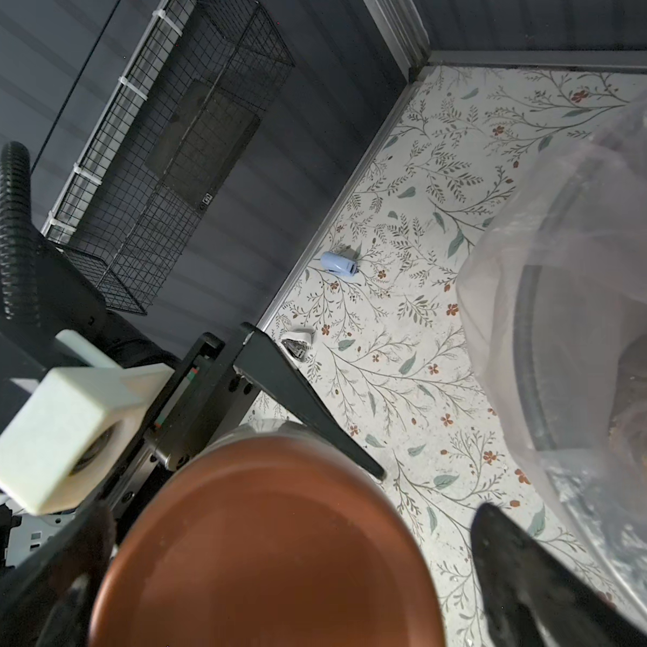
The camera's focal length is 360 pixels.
Operator: How much lateral travel brings the tool tip in line with the terracotta lid @ (270, 551), in centimeters?
Robot: left 0.6 centimetres
Operator: distance from camera to the terracotta lid @ (270, 551)?
Options: 28.1 centimetres | 12.0 centimetres | 18.4 centimetres | 7.8 centimetres
Robot: 7.8 centimetres
